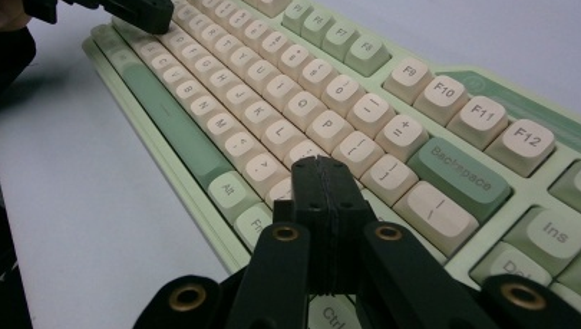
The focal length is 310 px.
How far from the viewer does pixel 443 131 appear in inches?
5.49

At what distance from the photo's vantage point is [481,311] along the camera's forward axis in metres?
0.05

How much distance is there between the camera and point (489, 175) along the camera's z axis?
119 mm

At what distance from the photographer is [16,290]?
10.68 inches

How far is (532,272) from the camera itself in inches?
4.07

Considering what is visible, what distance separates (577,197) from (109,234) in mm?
217

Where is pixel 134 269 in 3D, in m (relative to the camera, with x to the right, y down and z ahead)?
(-0.082, 0.055, 0.162)

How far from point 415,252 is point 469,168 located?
0.08 metres

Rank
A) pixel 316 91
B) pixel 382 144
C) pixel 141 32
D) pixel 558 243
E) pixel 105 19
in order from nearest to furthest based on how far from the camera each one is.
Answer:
pixel 558 243 → pixel 382 144 → pixel 316 91 → pixel 141 32 → pixel 105 19

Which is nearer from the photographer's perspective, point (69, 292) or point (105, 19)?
point (69, 292)

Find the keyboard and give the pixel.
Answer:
(309, 98)

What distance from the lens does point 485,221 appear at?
0.12 meters

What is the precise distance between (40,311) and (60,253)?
0.03 meters

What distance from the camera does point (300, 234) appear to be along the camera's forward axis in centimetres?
6.9

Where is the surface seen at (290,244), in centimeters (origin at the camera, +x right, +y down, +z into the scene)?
(0.0, 1.7, 6.6)

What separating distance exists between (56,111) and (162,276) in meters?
0.18

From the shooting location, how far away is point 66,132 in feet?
0.74

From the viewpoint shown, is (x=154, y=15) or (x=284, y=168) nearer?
(x=284, y=168)
